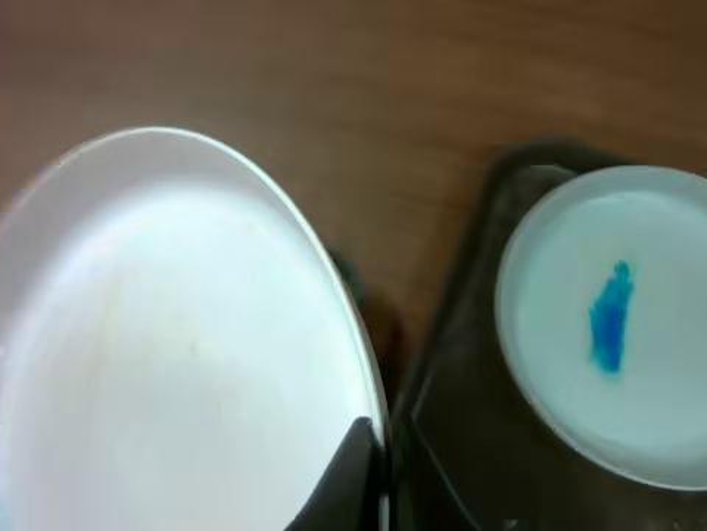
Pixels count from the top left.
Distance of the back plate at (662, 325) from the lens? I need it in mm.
272mm, roughly.
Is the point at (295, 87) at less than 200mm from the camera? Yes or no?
No
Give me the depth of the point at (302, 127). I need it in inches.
Roughly 13.7in from the viewpoint.
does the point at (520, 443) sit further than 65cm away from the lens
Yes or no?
No
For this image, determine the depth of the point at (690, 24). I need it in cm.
Roughly 34.0cm.
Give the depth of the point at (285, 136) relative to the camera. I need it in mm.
It's roughly 348mm from the lens.
